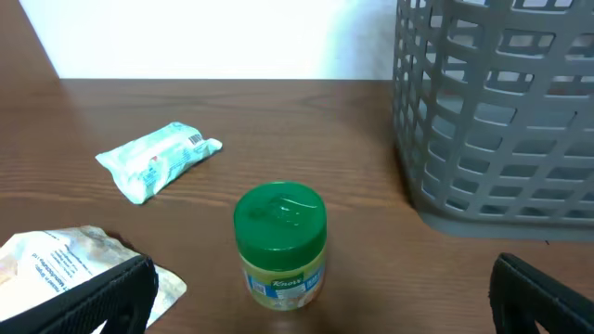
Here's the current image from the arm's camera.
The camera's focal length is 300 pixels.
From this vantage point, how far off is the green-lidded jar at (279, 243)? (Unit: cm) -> The green-lidded jar at (279, 243) sits about 19.4 cm away.
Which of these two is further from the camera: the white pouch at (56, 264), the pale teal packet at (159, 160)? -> The farther one is the pale teal packet.
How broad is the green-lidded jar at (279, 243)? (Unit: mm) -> Looks like 62 mm.
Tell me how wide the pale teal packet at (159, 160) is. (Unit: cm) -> Close to 6.1 cm.
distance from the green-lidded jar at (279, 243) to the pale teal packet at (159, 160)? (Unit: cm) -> ~22.3 cm
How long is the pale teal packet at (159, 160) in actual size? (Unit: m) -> Around 0.110 m long.
